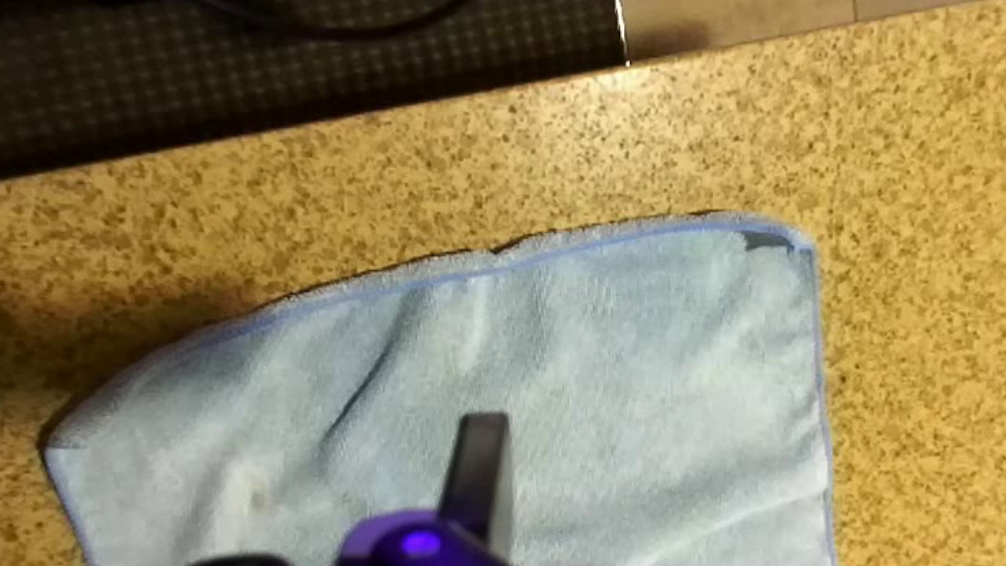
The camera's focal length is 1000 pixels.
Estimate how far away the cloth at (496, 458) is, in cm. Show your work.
Actual size: about 39.8 cm
Edge pixels: (57, 491), (826, 435)
Apparent size = sqrt((826 - 57)^2 + (491 - 435)^2) = 771 px
Distance = focal length * actual size / apparent size = 1000 * 39.8 / 771 = 51.6 cm
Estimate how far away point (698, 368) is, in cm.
54.4
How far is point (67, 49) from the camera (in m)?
0.886
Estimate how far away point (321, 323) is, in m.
0.479
